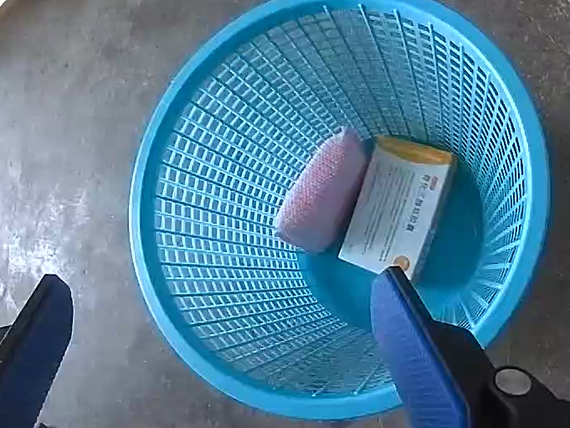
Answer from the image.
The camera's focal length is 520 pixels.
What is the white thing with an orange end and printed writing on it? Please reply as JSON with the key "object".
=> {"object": "box"}
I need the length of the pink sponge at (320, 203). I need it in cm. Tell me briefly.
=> That's around 11.1cm.
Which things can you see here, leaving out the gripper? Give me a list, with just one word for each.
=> Basket, sponge, box
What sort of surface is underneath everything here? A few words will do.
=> A scuffed grey surface
